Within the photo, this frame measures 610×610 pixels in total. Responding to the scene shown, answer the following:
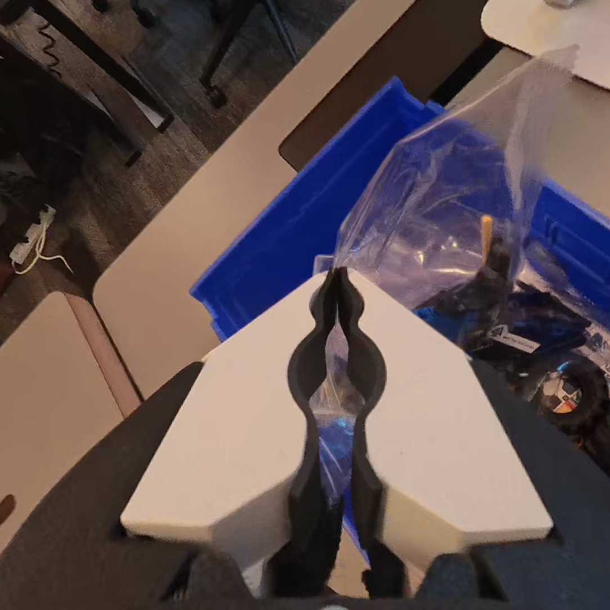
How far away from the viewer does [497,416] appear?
0.078 m

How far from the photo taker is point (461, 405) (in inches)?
3.19

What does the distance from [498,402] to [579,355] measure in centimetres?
25.0

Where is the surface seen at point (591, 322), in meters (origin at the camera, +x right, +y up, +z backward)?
(0.191, -0.013, -0.283)

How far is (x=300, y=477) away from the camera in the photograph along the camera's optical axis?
0.070 metres

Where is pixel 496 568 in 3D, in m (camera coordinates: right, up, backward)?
(0.026, -0.035, -0.056)

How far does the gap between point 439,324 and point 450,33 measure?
14.40 inches

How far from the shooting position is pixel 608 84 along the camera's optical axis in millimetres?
342

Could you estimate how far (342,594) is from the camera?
0.324 metres

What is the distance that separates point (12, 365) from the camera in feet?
1.737

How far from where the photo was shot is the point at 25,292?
6.165 feet

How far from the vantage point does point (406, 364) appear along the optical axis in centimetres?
9.2

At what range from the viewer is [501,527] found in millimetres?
60

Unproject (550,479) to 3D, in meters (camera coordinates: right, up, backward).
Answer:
(0.039, -0.028, -0.067)
